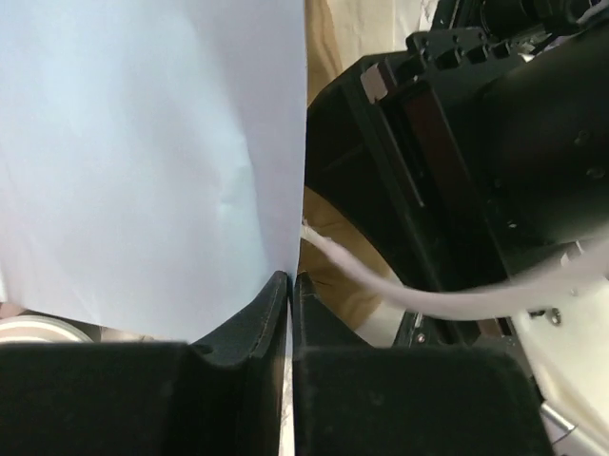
Operator: For the spot at pixel [30, 312] and the spot at pixel [58, 218], whose distance to the camera is larger?
Robot: The spot at pixel [30, 312] is more distant.
Operator: The spot at pixel [577, 161] vs the spot at pixel [371, 365]: how much deeper into the scene is the first in centimetres?
Robot: Just about 5.6 centimetres.
Operator: Tell me the distance from the viewpoint to the spot at pixel [532, 209]. I need it in centimetres.
Robot: Estimated at 10.3 centimetres.
Operator: hey which is further back, the spot at pixel [60, 336] or the spot at pixel [343, 358]
Robot: The more distant is the spot at pixel [60, 336].
